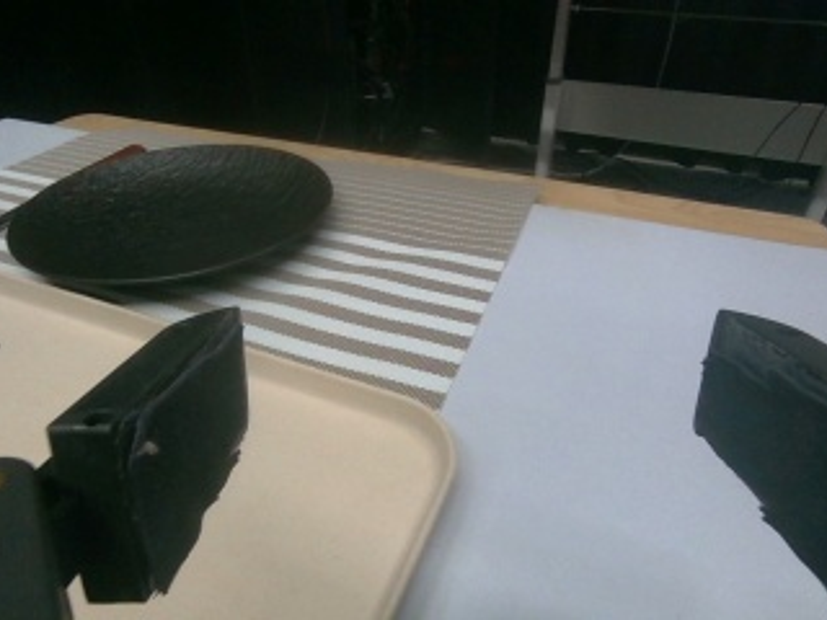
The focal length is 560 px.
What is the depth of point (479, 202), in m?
0.436
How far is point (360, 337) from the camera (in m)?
0.300
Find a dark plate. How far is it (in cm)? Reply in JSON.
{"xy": [171, 213], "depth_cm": 40.3}
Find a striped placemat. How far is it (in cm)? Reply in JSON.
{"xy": [360, 303], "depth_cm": 32.5}
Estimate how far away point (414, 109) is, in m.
2.137
